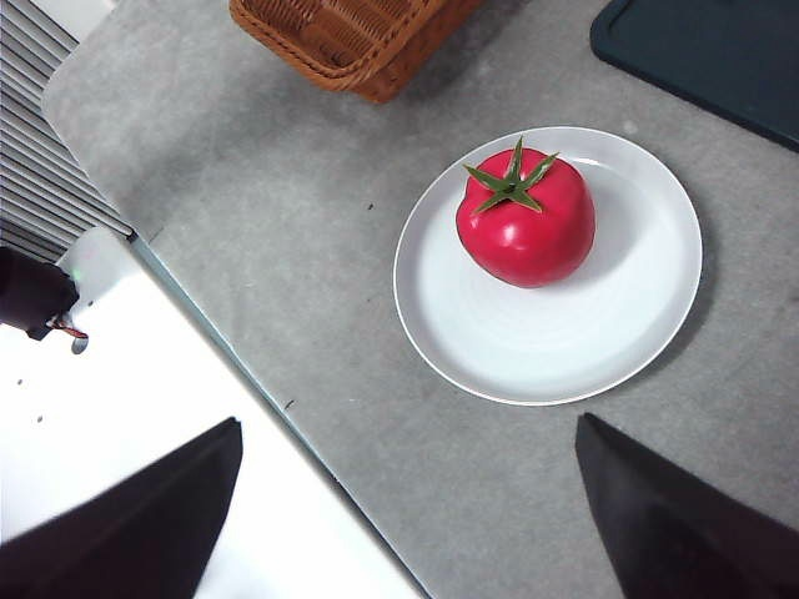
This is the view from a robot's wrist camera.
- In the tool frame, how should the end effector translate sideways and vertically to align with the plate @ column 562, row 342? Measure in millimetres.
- The gripper should go 91 millimetres to the right and 75 millimetres down.
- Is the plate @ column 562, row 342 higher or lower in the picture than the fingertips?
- The plate @ column 562, row 342 is higher in the picture.
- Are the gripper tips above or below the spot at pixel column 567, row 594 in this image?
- The gripper tips appear above the spot at pixel column 567, row 594 in the image.
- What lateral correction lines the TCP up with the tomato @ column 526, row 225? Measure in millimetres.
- Best guess: 62 millimetres to the right.
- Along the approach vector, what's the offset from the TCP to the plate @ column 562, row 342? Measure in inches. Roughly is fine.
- About 8 inches, forward only.
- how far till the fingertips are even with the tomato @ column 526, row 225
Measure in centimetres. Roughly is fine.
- The tomato @ column 526, row 225 is 19 centimetres ahead.
